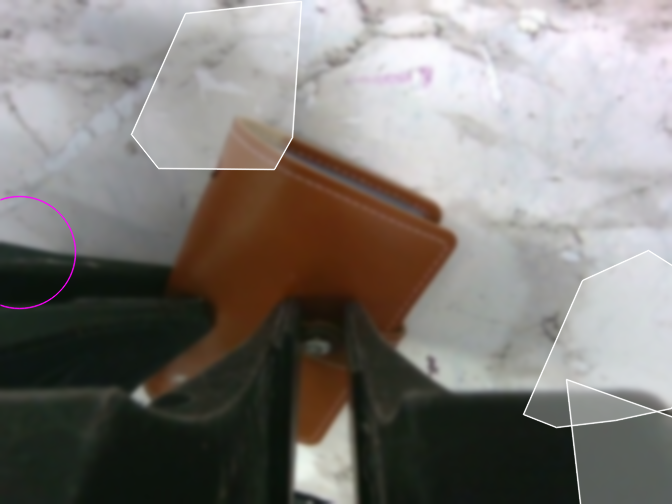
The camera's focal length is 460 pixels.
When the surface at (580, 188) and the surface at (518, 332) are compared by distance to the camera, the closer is the surface at (580, 188).
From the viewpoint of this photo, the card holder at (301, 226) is 138 mm away.
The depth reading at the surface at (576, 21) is 125 mm.
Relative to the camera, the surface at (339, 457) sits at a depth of 206 mm.
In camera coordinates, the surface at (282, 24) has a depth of 139 mm.
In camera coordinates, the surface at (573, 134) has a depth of 136 mm.
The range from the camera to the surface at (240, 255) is 145 mm.
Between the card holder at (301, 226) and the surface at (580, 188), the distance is 88 mm.
